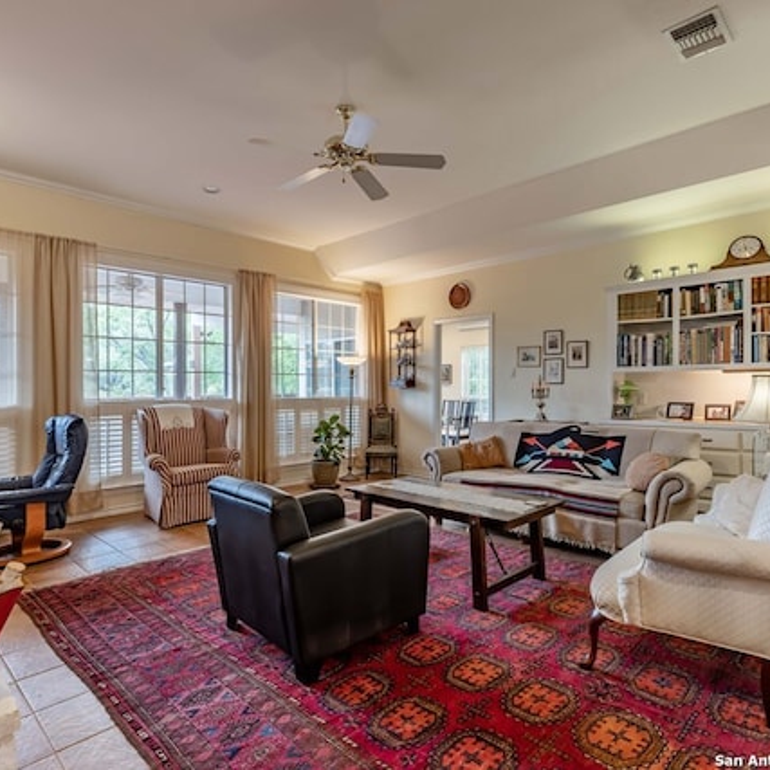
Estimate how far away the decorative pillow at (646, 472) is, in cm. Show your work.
Edge pixels: (629, 488), (663, 454)
Real span ≈ 32.7 cm
Apparent span = sqrt((663 - 629)^2 + (488 - 454)^2) = 48 px
Focal length ≈ 540 px
Depth = focal length * real span / apparent span = 540 * 32.7 / 48 = 367.9 cm
